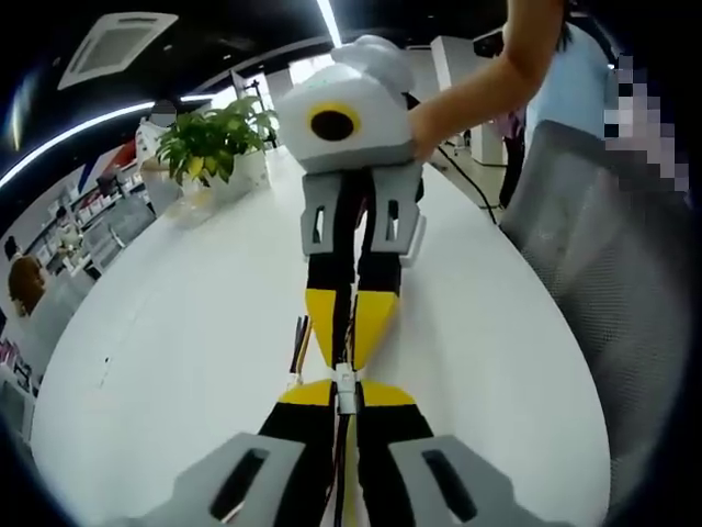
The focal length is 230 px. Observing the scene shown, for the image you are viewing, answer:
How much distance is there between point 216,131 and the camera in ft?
1.471

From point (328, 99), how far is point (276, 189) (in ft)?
1.724

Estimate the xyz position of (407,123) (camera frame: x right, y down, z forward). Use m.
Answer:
(0.033, -0.083, 0.106)

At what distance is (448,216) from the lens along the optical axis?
306 mm

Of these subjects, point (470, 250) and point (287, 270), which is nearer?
point (470, 250)

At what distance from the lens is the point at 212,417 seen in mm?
139

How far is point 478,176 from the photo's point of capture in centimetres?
248.7

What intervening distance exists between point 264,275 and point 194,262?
7.46 inches

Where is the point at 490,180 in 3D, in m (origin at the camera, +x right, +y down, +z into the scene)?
(1.795, -1.161, 2.338)

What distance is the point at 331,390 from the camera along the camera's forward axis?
10.0cm

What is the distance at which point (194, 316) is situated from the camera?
240mm

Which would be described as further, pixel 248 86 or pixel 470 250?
pixel 248 86

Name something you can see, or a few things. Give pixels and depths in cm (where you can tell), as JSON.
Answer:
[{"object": "potted plant", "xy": [217, 141], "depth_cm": 46.3}, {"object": "small white connector", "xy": [347, 387], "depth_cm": 11.7}, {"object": "grey mesh chair", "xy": [598, 296]}, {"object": "big white table", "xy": [176, 340], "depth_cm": 21.2}]

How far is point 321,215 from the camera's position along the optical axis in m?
0.151

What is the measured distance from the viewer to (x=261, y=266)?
0.965 ft

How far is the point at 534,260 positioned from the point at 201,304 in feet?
1.367

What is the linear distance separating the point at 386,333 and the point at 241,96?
213.7 cm

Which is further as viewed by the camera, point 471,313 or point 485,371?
point 471,313
